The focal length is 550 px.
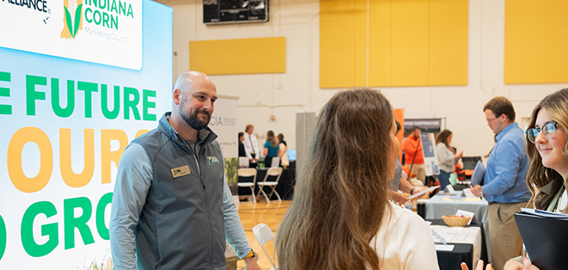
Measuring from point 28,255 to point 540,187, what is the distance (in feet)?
8.87

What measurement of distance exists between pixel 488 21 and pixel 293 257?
42.9 feet

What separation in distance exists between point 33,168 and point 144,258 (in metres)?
1.02

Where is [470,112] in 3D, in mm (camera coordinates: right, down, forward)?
(4511, -551, 13165)

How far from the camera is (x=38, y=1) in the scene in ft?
10.8

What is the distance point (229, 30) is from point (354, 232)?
1435cm

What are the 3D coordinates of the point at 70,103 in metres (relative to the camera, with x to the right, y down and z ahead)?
(-1.32, -0.19, 3.49)

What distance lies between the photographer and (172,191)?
2.65m

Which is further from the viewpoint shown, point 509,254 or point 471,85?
point 471,85

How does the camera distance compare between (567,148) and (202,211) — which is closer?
(567,148)

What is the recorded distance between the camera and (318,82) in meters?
14.4

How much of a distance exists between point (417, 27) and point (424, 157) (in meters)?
4.90

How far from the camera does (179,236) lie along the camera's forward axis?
2628 millimetres

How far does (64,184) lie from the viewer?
3442mm

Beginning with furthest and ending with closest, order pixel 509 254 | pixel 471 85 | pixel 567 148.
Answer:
pixel 471 85, pixel 509 254, pixel 567 148

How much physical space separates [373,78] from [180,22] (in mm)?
5593

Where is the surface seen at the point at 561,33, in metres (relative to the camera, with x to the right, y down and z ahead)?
(6.37, -2.32, 12.48)

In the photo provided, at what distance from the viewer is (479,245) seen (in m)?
4.41

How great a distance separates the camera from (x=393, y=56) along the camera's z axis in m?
13.7

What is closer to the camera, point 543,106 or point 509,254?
point 543,106

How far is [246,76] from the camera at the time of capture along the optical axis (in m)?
15.0

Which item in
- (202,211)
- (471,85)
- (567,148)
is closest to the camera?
(567,148)

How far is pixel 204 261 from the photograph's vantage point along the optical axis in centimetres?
269
